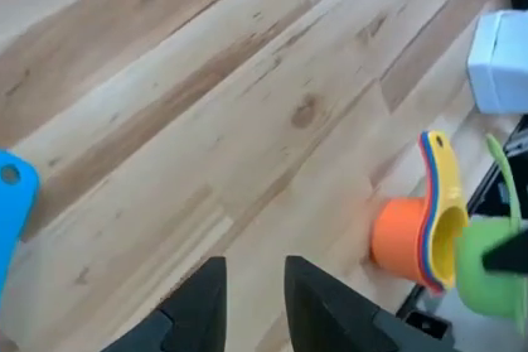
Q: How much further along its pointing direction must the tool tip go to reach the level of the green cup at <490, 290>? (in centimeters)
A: 12.0 centimeters
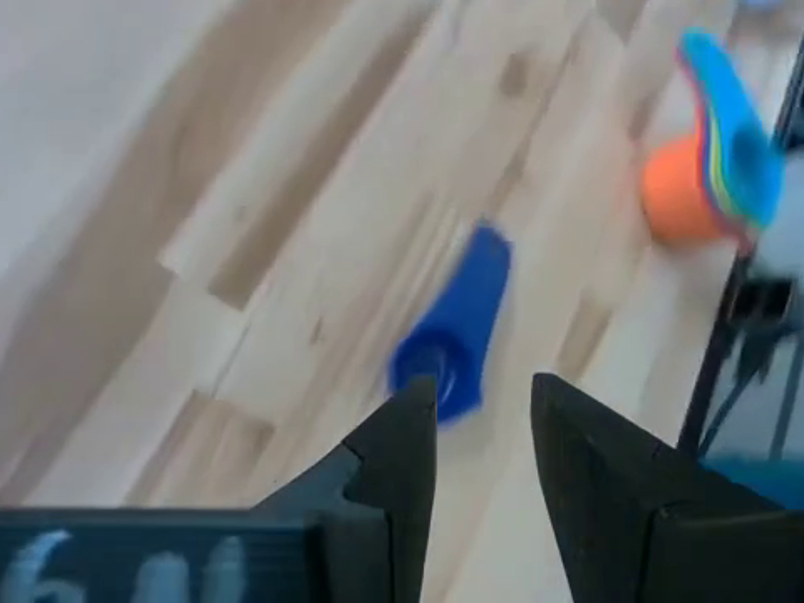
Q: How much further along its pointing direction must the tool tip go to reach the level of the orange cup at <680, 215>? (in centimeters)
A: 30.0 centimeters
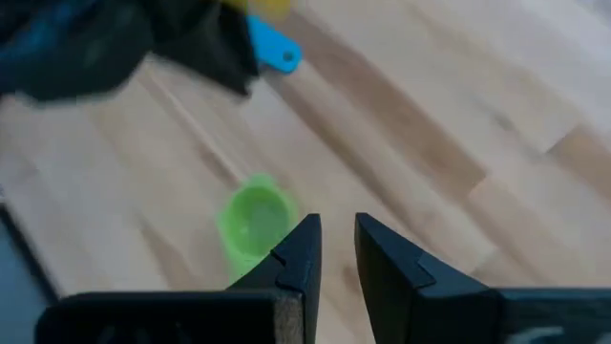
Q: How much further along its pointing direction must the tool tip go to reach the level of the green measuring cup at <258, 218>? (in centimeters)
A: 17.1 centimeters
